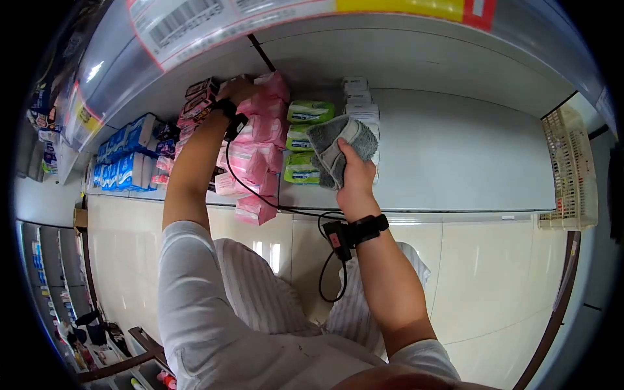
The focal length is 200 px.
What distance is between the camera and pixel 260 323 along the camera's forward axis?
1.305ft

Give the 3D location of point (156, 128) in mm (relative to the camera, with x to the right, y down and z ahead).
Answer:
(-830, -335, 716)

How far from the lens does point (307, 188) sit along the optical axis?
23.48 inches

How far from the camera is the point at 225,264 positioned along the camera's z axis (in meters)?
0.40

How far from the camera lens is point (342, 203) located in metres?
0.34

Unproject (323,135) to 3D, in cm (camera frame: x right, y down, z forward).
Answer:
(0.6, -11.2, 36.4)

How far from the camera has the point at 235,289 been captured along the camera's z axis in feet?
1.29

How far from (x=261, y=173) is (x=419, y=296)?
0.47 m

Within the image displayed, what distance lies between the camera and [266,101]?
0.52 metres

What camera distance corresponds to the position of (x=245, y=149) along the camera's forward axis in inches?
17.69

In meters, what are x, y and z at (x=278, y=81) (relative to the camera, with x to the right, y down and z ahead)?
(-0.130, -0.354, 0.545)

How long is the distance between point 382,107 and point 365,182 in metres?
0.58

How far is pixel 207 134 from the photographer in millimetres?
313

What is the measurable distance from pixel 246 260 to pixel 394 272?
340 millimetres

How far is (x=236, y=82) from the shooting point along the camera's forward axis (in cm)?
44.6

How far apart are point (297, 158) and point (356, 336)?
0.45 m

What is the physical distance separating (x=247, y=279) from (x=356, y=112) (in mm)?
517
